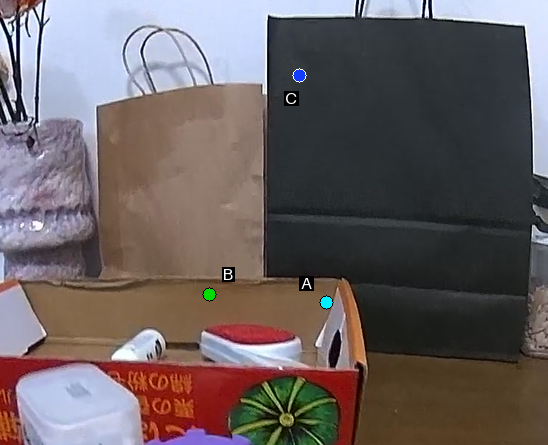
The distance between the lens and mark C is 512 mm.
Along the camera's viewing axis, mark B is 499 mm out.
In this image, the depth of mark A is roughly 489 mm.
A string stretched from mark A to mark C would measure 217 mm.
